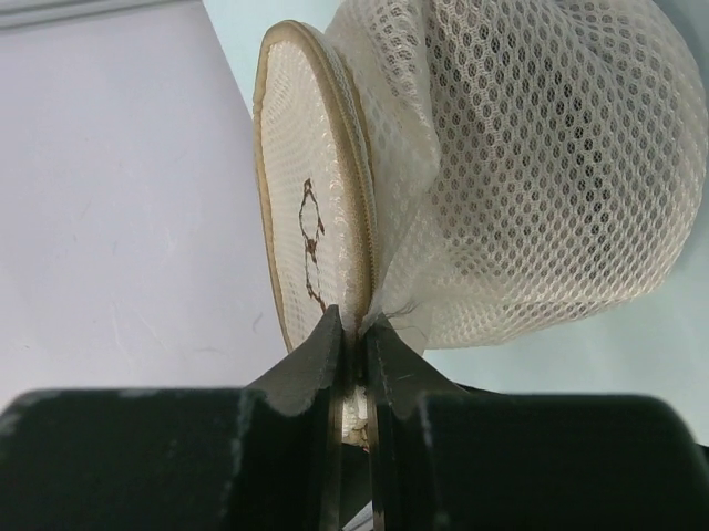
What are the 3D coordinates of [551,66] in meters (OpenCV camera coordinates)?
(0.060, -0.059, 0.128)

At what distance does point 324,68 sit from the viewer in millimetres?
111

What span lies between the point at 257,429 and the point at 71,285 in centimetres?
77.3

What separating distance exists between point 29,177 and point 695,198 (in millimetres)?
831

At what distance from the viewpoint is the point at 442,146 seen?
0.131m

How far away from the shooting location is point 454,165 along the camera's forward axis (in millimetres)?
134

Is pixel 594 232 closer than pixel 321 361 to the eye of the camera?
No

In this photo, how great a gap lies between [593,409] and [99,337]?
0.777 m

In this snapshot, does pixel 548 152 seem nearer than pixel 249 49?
Yes

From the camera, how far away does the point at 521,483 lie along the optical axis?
0.096 ft

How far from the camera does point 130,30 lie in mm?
756

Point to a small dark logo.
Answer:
(311,245)

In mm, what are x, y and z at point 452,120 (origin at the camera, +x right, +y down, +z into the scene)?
(31, -43, 130)

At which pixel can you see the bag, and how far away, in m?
[532, 166], 0.134 m

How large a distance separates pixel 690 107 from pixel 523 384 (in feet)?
0.729

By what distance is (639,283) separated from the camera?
0.521 ft

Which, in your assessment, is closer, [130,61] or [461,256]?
[461,256]

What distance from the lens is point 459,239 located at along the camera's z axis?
142mm

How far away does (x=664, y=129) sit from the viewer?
0.136m
